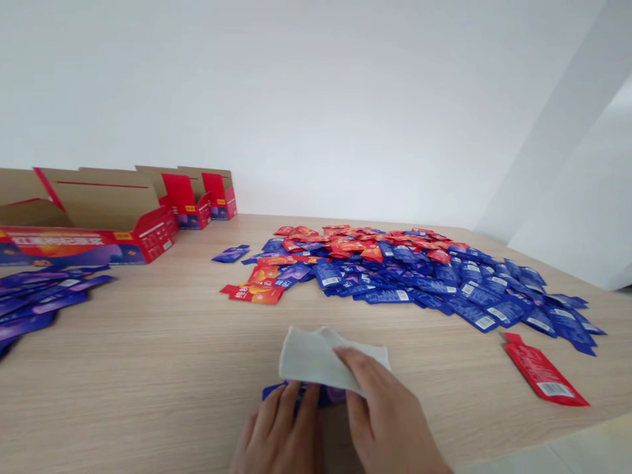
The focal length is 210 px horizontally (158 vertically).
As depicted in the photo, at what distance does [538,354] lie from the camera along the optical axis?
12.36 inches

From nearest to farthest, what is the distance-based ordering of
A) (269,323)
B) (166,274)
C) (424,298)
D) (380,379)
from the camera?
(380,379)
(269,323)
(424,298)
(166,274)

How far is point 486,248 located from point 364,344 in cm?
99.5

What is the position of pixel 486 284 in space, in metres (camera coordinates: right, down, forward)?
(0.471, 0.175, 0.500)

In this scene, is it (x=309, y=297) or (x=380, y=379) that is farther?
(x=309, y=297)

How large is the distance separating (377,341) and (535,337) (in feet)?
1.11

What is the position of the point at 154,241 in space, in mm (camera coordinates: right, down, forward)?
(-434, 18, 640)

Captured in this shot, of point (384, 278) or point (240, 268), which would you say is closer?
point (384, 278)

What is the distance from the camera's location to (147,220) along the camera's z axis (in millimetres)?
612

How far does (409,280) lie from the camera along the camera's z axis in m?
0.51

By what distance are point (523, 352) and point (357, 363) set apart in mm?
352

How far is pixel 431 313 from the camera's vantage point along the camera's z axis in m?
0.43

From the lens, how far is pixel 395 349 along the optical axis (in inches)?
13.27

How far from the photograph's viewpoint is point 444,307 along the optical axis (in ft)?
1.45

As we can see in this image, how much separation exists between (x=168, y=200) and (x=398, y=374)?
94.2 centimetres

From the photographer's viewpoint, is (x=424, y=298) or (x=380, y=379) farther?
(x=424, y=298)

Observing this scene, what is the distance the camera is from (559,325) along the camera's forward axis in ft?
1.23

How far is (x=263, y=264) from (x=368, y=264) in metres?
0.29

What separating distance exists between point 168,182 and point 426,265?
91.6cm

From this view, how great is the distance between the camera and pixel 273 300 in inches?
18.28

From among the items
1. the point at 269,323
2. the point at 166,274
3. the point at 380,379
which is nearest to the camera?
the point at 380,379

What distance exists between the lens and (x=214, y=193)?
3.075ft

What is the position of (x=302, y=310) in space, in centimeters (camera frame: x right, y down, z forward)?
(-2.5, 20.5, 44.0)
